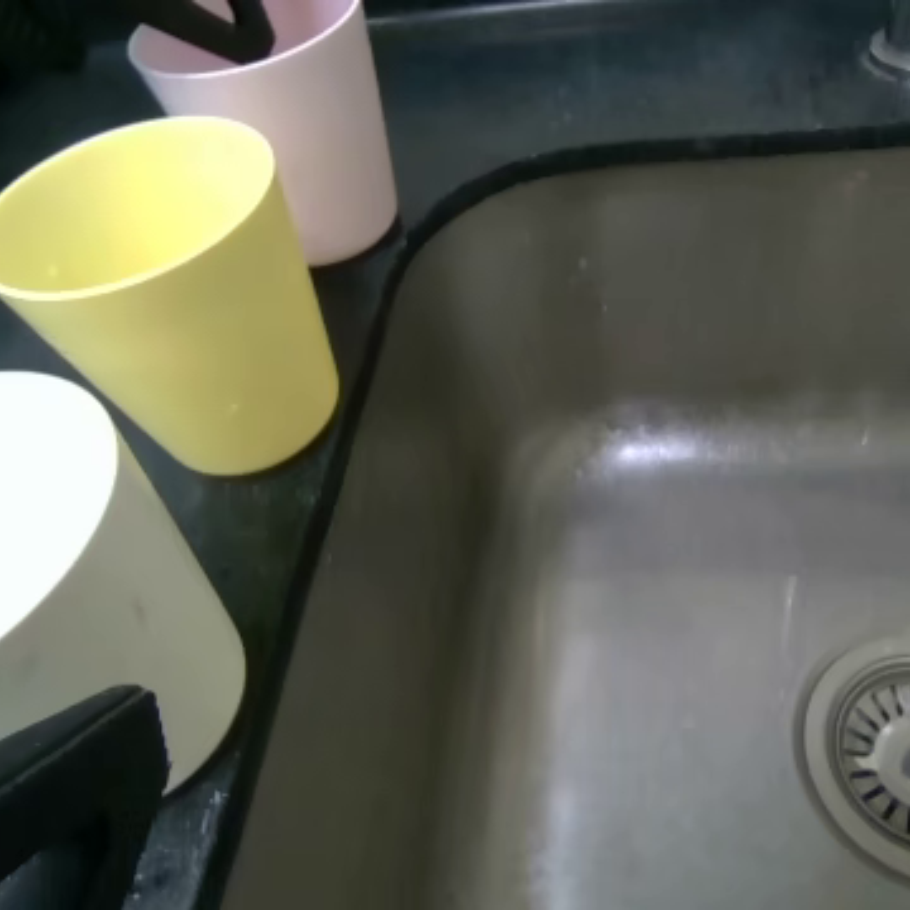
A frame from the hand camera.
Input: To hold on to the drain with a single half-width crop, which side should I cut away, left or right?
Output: Left.
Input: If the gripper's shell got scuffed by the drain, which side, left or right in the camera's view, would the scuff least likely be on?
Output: Left.
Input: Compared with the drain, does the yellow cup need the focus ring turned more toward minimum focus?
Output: Yes.
